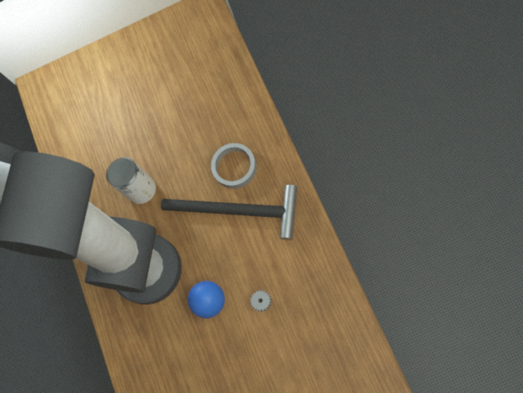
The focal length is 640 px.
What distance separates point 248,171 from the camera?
4.461ft

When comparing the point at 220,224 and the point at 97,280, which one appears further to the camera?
the point at 220,224

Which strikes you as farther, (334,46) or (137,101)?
(334,46)

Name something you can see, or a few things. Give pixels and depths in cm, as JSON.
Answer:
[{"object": "gear", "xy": [263, 304], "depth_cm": 125.8}, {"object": "can", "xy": [131, 180], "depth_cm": 126.5}]

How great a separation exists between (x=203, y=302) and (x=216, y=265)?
0.111m

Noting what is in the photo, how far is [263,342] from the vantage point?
4.108ft

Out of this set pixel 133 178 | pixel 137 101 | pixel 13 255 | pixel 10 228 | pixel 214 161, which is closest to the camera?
pixel 10 228

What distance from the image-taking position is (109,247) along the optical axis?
101.4cm

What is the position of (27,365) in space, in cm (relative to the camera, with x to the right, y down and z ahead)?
(-74.8, 53.9, 204.5)

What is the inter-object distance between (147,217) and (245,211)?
0.219 meters

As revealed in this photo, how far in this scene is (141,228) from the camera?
1161mm

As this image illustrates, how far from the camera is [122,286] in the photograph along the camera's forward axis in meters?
1.134

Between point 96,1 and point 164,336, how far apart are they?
2.414ft

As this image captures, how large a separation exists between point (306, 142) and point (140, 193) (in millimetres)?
893

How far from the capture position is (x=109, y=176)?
1275mm

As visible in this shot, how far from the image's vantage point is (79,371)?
2.012 metres

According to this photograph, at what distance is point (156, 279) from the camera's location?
128.3 centimetres

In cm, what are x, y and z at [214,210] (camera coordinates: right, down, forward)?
(-9.7, 3.0, 132.4)
